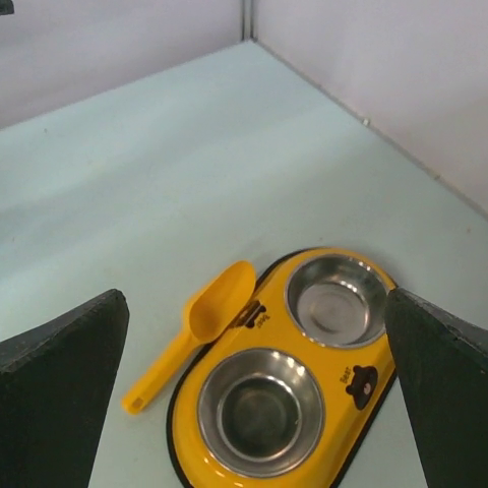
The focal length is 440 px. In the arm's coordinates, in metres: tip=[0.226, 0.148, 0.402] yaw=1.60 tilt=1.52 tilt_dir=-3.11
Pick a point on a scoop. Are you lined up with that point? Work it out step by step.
Scoop: pixel (215, 305)
Spot straight below the gripper: (248, 479)
Gap right in the picture ≈ -0.044 m
Gap up in the picture ≈ 0.193 m
Picture right, in the arm's axes = (cos(yaw), sin(yaw)) = (cos(1.60), sin(1.60)) = (-0.029, 1.000)
Picture up, in the arm's axes = (-sin(yaw), cos(yaw)) = (-1.000, -0.029)
Move = gap right * picture right + gap up * picture up = -0.044 * (-0.029, 1.000) + 0.193 * (-1.000, -0.029) = (-0.192, -0.050) m
Target = tip + move = (0.226, 0.148) + (-0.192, -0.050) = (0.034, 0.098) m
Length of the move = sqrt((-0.192)^2 + (-0.050)^2) = 0.198 m
Lined up (within 0.02 m)? 0.198 >= 0.02, so no
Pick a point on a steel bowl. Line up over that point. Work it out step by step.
Steel bowl: pixel (259, 397)
Spot straight below the gripper: (248, 479)
Gap right in the picture ≈ 0.013 m
Gap up in the picture ≈ 0.088 m
Picture right, in the arm's axes = (cos(yaw), sin(yaw)) = (cos(1.60), sin(1.60)) = (-0.029, 1.000)
Picture up, in the arm's axes = (-sin(yaw), cos(yaw)) = (-1.000, -0.029)
Move = gap right * picture right + gap up * picture up = 0.013 * (-0.029, 1.000) + 0.088 * (-1.000, -0.029) = (-0.088, 0.010) m
Target = tip + move = (0.226, 0.148) + (-0.088, 0.010) = (0.138, 0.158) m
Length of the move = sqrt((-0.088)^2 + 0.010^2) = 0.089 m
Lined up already (within 0.02 m)? 0.089 >= 0.02, so no
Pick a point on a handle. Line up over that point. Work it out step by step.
Handle: pixel (148, 385)
Spot straight below the gripper: (248, 479)
Gap right in the picture ≈ -0.115 m
Gap up in the picture ≈ 0.092 m
Picture right, in the arm's axes = (cos(yaw), sin(yaw)) = (cos(1.60), sin(1.60)) = (-0.029, 1.000)
Picture up, in the arm's axes = (-sin(yaw), cos(yaw)) = (-1.000, -0.029)
Move = gap right * picture right + gap up * picture up = -0.115 * (-0.029, 1.000) + 0.092 * (-1.000, -0.029) = (-0.089, -0.118) m
Target = tip + move = (0.226, 0.148) + (-0.089, -0.118) = (0.137, 0.030) m
Length of the move = sqrt((-0.089)^2 + (-0.118)^2) = 0.148 m
Lined up already (within 0.02 m)? 0.148 >= 0.02, so no
